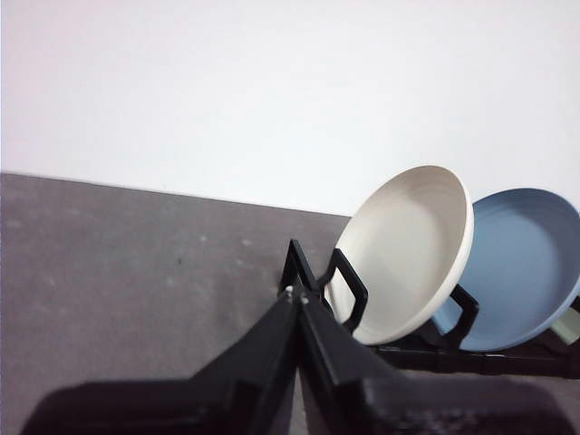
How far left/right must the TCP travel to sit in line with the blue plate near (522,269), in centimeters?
Right: 24.1 cm
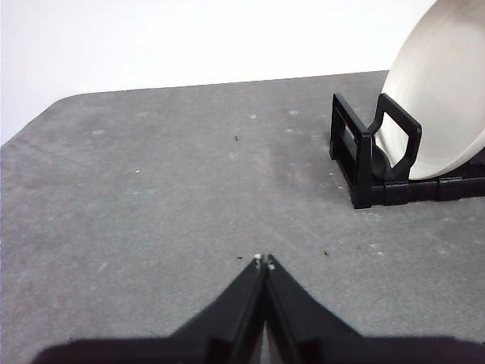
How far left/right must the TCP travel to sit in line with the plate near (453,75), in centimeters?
Right: 19.2 cm
